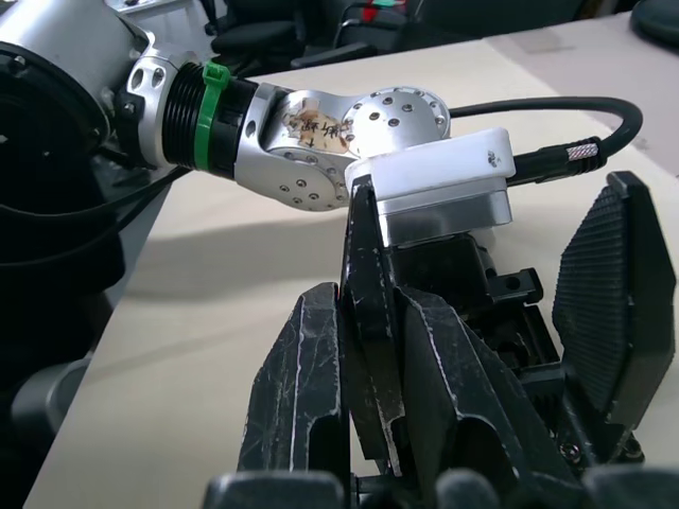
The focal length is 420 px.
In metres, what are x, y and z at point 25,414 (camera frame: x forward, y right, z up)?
(0.292, -0.217, -0.113)

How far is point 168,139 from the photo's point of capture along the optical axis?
22.0 cm

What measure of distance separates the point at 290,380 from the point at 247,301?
193 mm

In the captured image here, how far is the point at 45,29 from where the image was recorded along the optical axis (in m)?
0.19

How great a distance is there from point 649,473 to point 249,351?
0.633ft

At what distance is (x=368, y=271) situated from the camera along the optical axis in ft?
0.29

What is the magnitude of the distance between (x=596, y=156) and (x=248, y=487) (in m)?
0.13

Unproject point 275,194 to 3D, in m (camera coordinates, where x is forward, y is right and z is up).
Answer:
(0.234, -0.034, 0.032)

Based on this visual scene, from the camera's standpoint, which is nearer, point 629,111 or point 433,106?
point 629,111

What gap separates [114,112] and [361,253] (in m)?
0.18

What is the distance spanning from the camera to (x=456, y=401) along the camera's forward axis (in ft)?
0.20

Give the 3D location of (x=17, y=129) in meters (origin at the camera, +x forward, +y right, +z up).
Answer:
(0.200, -0.153, 0.058)

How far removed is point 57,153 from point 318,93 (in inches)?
5.37

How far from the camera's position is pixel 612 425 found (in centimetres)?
8.4

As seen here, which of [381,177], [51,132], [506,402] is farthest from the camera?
[51,132]

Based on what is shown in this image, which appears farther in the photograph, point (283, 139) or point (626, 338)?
point (283, 139)

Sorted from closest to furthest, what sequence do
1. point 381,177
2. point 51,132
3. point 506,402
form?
point 506,402
point 381,177
point 51,132

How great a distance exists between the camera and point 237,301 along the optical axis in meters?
0.25

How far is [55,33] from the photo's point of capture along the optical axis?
0.630ft

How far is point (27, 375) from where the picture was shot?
0.33 m

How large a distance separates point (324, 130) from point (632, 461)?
6.99 inches

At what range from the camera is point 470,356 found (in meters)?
0.07

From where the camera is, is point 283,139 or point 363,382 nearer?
point 363,382
